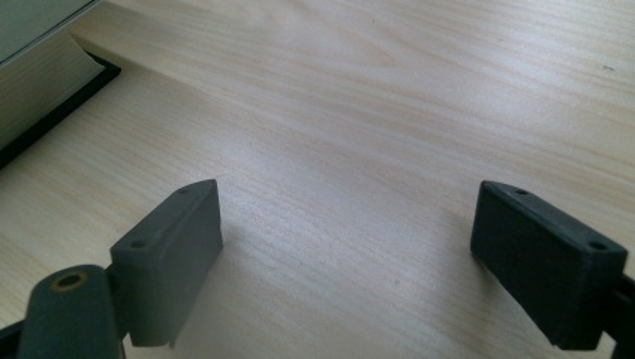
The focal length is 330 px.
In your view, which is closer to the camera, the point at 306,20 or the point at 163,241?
the point at 163,241

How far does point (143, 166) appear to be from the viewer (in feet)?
0.388

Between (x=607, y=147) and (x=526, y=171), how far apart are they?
0.035 metres

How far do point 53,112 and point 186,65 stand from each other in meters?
0.055

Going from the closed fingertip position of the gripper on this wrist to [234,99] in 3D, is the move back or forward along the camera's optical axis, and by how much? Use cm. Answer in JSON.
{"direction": "forward", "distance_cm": 2.1}

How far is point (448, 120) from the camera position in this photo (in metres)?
0.127

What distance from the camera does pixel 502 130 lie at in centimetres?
12.5

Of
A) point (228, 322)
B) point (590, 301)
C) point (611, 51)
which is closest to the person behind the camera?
point (590, 301)

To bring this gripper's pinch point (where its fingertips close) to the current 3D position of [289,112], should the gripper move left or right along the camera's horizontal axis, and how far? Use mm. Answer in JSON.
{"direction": "left", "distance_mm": 20}

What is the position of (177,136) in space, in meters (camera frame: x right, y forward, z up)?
(-0.054, 0.125, 0.016)

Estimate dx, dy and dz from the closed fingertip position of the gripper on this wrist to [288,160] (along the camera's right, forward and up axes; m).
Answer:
(-0.019, 0.007, 0.013)

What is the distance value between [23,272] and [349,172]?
0.109 meters

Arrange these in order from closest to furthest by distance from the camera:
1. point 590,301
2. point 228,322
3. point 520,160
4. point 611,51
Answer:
point 590,301 → point 228,322 → point 520,160 → point 611,51

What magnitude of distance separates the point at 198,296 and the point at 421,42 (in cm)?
13.9

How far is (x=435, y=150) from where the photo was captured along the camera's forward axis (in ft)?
0.396

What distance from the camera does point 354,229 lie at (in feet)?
0.349

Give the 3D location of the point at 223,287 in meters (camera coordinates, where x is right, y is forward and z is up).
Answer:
(-0.028, 0.098, -0.033)

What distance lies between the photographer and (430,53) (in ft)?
0.478

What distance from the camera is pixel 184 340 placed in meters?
0.091

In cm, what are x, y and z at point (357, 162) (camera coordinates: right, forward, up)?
(1.5, 11.8, 0.6)

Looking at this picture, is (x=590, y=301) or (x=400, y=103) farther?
(x=400, y=103)

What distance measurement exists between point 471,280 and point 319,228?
0.160 feet

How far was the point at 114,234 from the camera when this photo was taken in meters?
0.106

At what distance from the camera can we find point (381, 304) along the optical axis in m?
0.095

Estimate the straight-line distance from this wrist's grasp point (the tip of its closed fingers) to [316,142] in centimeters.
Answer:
2.4

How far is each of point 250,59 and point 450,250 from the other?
112 mm

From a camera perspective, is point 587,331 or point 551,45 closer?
point 587,331
